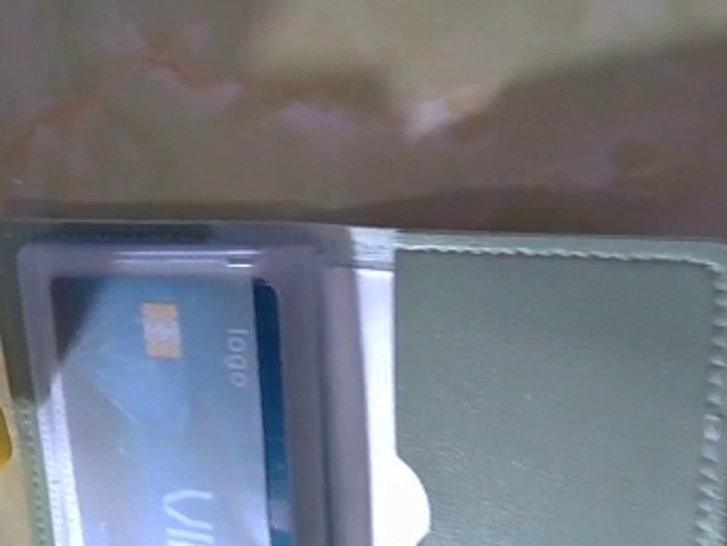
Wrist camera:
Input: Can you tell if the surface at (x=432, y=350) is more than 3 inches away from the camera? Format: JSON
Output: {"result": true}
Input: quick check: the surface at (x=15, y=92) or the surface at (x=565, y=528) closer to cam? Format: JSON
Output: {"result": "surface at (x=565, y=528)"}
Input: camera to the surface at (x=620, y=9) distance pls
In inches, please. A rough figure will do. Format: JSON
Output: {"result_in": 5}
